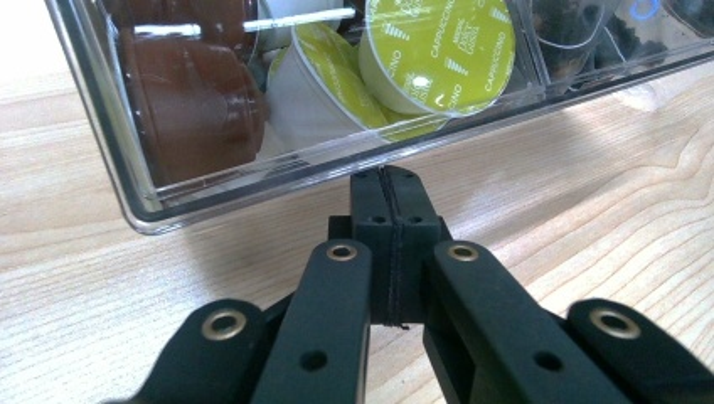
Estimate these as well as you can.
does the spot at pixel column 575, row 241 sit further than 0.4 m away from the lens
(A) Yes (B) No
(B) No
